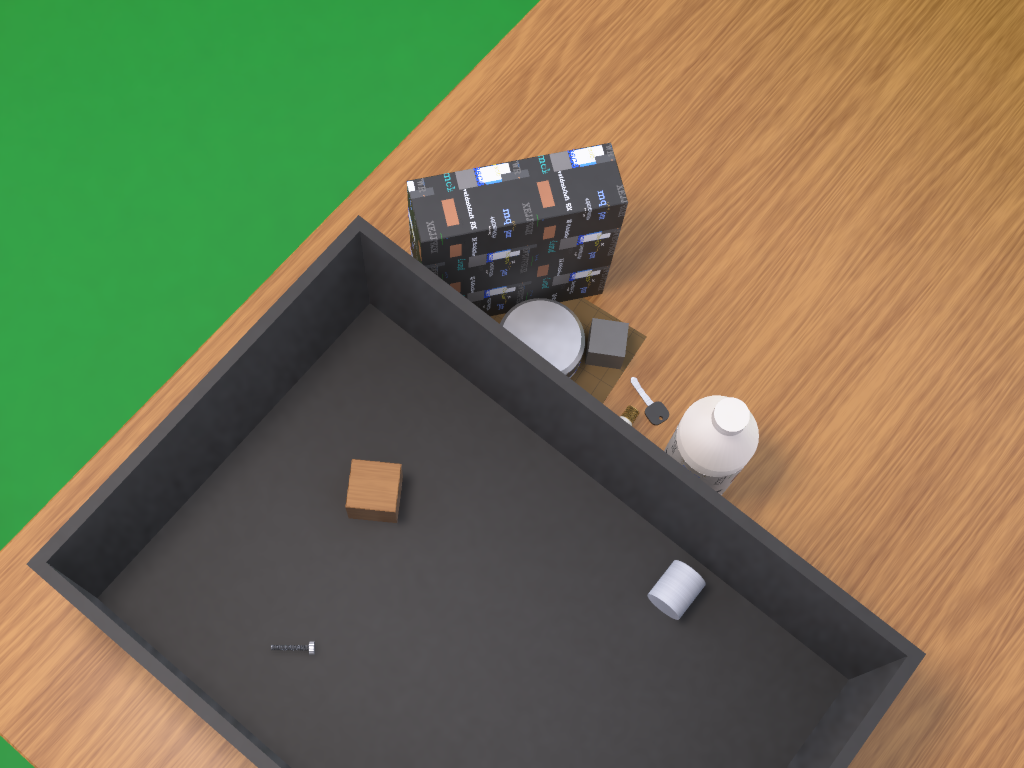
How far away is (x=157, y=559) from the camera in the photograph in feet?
4.099

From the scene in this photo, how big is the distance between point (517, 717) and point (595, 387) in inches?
12.73

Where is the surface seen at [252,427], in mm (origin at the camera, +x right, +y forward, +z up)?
(-246, 1288, -41)

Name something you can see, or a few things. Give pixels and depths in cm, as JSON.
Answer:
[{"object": "cylinder", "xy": [676, 589], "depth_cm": 122.6}, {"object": "key", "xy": [652, 406], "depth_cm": 131.9}]

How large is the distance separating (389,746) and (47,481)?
106.2 cm

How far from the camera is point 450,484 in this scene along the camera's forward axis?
128.5cm

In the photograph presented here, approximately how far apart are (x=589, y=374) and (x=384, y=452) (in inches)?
8.42

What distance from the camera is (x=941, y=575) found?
1.282 metres

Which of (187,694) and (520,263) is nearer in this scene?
(187,694)

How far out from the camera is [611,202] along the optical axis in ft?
3.808

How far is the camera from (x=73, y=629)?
1229 mm

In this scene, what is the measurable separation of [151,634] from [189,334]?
991mm

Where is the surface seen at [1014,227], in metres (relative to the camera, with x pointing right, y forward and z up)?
(0.520, 1.403, 0.162)

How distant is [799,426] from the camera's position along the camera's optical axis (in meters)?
1.323

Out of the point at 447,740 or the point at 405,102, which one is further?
the point at 405,102

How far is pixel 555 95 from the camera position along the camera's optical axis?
56.23 inches

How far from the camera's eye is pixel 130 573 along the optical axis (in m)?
1.244

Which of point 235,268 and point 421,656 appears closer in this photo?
point 421,656
